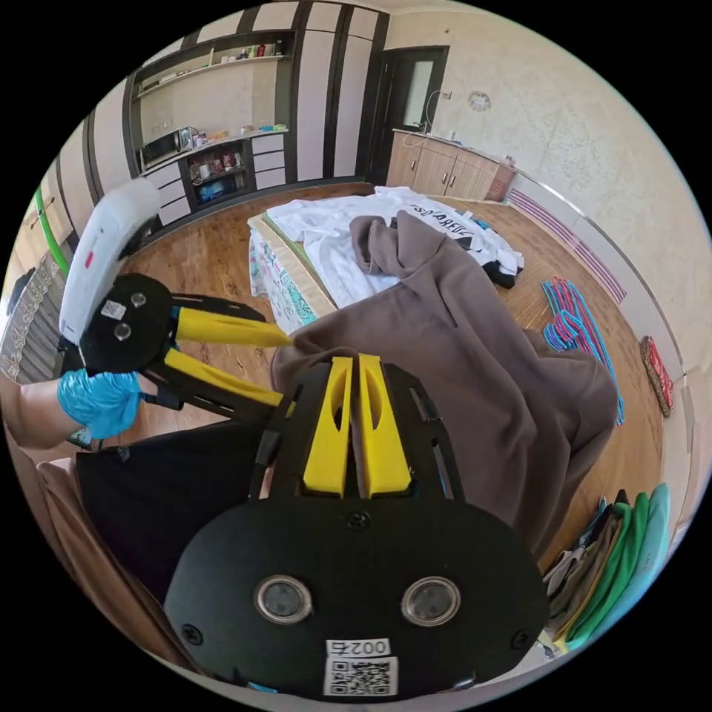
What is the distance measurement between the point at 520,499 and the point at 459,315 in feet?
0.973

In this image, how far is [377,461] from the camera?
6.6 centimetres

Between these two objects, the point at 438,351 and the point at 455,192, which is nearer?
the point at 438,351

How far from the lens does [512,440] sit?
0.234 meters

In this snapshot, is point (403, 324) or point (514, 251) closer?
point (403, 324)

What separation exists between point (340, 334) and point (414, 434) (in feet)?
0.780

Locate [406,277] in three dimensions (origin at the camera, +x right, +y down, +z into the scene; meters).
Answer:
(0.083, -0.147, 0.343)

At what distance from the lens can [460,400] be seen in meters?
0.260

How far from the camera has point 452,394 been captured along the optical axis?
0.867ft

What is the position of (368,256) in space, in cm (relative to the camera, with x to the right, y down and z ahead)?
(2.1, -22.1, 40.9)

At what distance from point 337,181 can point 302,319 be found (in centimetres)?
324.2

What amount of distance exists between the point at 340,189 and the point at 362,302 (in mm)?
3010

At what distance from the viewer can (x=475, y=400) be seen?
0.864ft

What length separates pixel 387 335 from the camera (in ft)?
1.001

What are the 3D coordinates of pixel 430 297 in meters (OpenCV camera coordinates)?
(0.122, -0.109, 0.333)

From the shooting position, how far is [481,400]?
10.37 inches

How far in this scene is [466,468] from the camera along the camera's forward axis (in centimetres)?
21.5

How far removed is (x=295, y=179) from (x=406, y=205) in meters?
2.510

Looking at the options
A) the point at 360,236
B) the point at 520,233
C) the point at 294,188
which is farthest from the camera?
the point at 294,188

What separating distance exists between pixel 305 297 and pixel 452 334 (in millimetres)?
270

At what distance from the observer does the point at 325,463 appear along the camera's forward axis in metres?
0.064

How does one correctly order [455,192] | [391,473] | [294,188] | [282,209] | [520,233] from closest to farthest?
[391,473]
[282,209]
[520,233]
[455,192]
[294,188]
